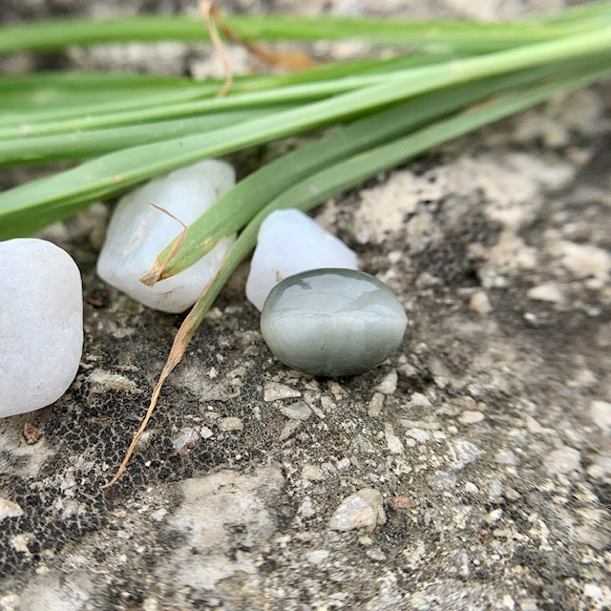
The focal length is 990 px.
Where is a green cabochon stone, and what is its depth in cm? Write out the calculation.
Location: (333, 322)
Edge pixels: (261, 320), (406, 324)
Span in pixels = sqrt((406 - 261)**2 + (324 - 320)**2) = 145 px
True span ~ 1.3 cm
Distance from the camera = focal length * true span / span in pixels = 990 * 1.3 / 145 = 8.9 cm
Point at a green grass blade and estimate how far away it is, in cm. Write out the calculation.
Location: (326, 155)
Edge pixels: (158, 258), (605, 59)
Span in pixels = sqrt((605 - 158)**2 + (258 - 59)**2) = 489 px
True span ~ 5.0 cm
Distance from the camera = focal length * true span / span in pixels = 990 * 5.0 / 489 = 10.1 cm
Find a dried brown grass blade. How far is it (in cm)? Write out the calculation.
Location: (165, 372)
Edge pixels: (108, 487), (222, 265)
Span in pixels = sqrt((222 - 108)**2 + (487 - 265)**2) = 250 px
True span ~ 2.2 cm
Distance from the camera = focal length * true span / span in pixels = 990 * 2.2 / 250 = 8.7 cm
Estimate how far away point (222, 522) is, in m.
0.081
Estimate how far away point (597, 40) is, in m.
0.105
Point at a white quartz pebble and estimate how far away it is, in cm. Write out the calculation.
Location: (160, 230)
Edge pixels: (130, 295), (206, 159)
Span in pixels = sqrt((206 - 130)**2 + (295 - 159)**2) = 156 px
True span ~ 1.5 cm
Distance from the camera = focal length * true span / span in pixels = 990 * 1.5 / 156 = 9.5 cm
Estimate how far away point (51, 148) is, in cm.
9.3
